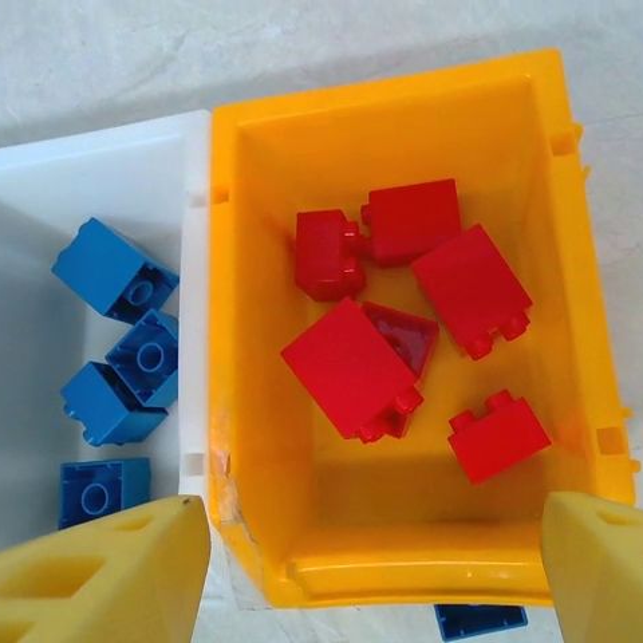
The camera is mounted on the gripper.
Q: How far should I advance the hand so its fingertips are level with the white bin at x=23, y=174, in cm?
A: around 14.4 centimetres
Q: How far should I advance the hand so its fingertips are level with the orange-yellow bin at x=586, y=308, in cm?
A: around 7.1 centimetres
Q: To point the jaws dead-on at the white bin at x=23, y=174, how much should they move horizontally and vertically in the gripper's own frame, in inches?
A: 5.4 inches to the left, then 1.3 inches up
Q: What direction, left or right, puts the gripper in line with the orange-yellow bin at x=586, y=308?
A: right
